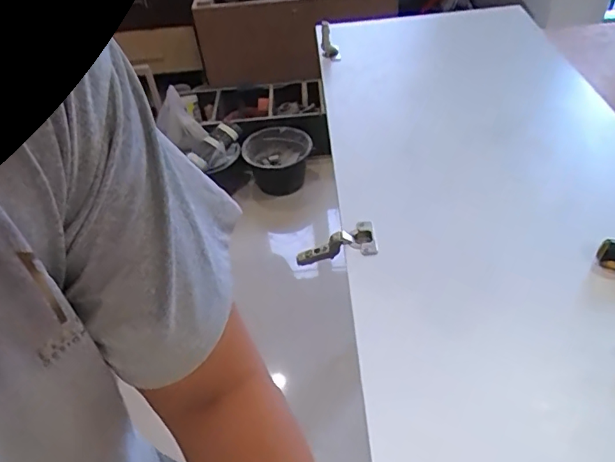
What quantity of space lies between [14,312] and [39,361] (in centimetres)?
4.0

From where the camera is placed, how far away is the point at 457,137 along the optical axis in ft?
3.604

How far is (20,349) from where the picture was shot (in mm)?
235

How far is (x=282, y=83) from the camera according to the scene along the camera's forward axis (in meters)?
2.258

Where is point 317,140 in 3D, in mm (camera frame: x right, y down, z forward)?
(39, -355, 1973)

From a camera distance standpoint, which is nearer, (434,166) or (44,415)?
(44,415)

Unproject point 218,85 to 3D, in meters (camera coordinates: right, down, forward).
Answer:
(-0.389, -0.635, 2.209)

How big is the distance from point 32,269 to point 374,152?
45.32 inches

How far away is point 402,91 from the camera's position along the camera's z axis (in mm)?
1120

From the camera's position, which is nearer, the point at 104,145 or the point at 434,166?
the point at 104,145

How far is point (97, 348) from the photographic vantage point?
290 mm

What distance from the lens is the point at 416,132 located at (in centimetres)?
118.4

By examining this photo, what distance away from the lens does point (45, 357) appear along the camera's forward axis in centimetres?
25.4

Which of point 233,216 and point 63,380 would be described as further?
point 233,216

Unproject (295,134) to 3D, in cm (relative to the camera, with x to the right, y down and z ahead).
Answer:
(-4.6, -37.9, 198.2)

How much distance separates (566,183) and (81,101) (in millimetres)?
801

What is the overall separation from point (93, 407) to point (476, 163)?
0.932m

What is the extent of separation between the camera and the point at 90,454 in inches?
12.11

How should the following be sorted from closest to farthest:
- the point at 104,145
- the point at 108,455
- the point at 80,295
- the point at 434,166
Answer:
the point at 104,145
the point at 80,295
the point at 108,455
the point at 434,166

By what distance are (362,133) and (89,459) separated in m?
1.114

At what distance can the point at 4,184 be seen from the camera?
8.22 inches

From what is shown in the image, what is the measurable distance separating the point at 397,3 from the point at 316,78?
19.31 inches

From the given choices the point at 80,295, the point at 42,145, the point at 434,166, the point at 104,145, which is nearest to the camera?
the point at 42,145
